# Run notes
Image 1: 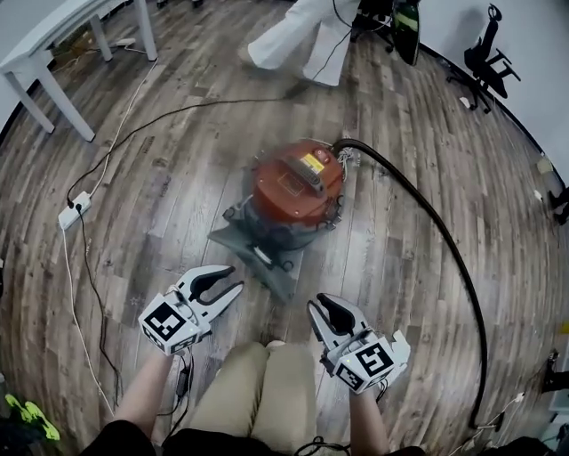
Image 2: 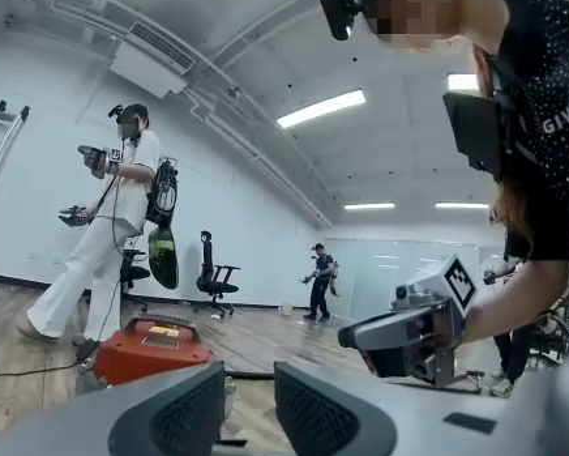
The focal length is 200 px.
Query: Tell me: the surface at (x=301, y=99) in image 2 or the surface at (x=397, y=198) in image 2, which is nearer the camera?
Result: Depth-wise, of the surface at (x=301, y=99) in image 2 and the surface at (x=397, y=198) in image 2, the nearer is the surface at (x=301, y=99) in image 2.
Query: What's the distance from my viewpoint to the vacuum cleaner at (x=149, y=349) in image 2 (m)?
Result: Looking through the camera, the vacuum cleaner at (x=149, y=349) in image 2 is about 0.2 metres away.
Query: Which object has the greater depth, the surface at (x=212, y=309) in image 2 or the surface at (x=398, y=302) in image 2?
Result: When the surface at (x=212, y=309) in image 2 and the surface at (x=398, y=302) in image 2 are compared by camera distance, the farther is the surface at (x=212, y=309) in image 2.
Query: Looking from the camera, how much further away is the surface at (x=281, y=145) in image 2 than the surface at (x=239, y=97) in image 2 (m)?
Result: Along the optical axis, the surface at (x=281, y=145) in image 2 is offset behind the surface at (x=239, y=97) in image 2 by 1.3 metres.
